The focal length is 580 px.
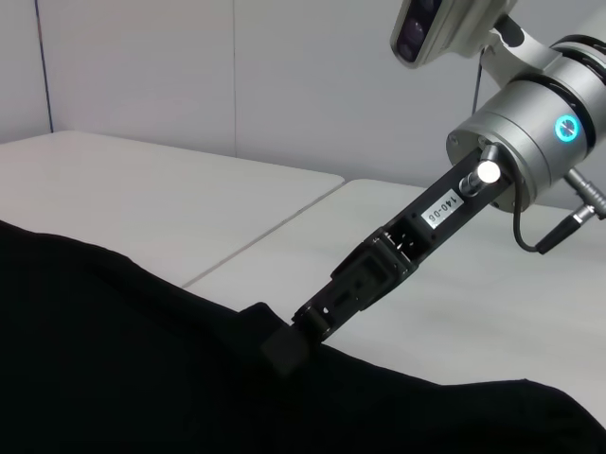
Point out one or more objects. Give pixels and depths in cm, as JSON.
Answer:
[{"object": "black shirt", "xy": [115, 359], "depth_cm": 42.6}]

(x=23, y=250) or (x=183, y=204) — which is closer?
(x=23, y=250)

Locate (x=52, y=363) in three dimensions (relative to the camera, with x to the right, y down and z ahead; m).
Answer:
(-0.176, 0.096, 0.420)

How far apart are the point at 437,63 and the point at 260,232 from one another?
1.190 feet

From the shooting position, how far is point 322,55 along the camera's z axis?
870mm

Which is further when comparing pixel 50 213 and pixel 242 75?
pixel 242 75

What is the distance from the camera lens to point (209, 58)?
0.944 m

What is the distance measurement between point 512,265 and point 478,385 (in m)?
0.269

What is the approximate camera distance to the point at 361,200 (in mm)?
796

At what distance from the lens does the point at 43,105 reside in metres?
1.082

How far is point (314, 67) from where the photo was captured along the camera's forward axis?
881mm

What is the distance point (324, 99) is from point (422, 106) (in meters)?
0.152

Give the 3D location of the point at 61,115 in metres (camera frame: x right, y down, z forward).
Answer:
(-0.444, -0.217, 1.099)

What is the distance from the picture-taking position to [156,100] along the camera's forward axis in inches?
39.86

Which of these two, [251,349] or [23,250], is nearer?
[251,349]

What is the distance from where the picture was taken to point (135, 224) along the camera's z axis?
0.681m

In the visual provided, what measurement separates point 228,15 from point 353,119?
0.834 ft

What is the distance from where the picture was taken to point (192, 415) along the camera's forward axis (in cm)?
36.9
